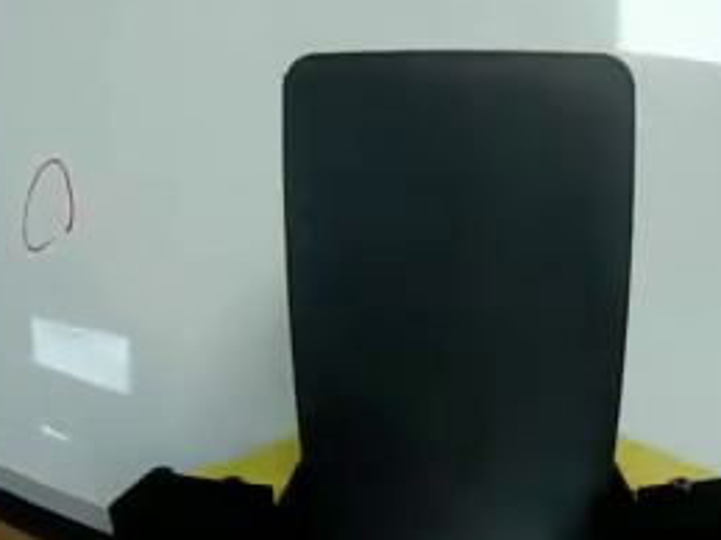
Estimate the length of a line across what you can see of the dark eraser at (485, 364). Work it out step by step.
True span ≈ 4.9 cm
Edge pixels: (293, 364), (622, 364)
Span in the image = 622 − 293 = 329 px
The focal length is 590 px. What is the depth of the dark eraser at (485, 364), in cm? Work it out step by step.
Depth = focal length × true span / span in the image = 590 × 4.9 / 329 = 8.8 cm
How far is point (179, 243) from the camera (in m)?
0.228
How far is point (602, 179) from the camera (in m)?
0.081
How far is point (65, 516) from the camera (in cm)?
23.8
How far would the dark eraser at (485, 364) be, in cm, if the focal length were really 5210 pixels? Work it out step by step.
Depth = focal length × true span / span in the image = 5210 × 4.9 / 329 = 77.6 cm
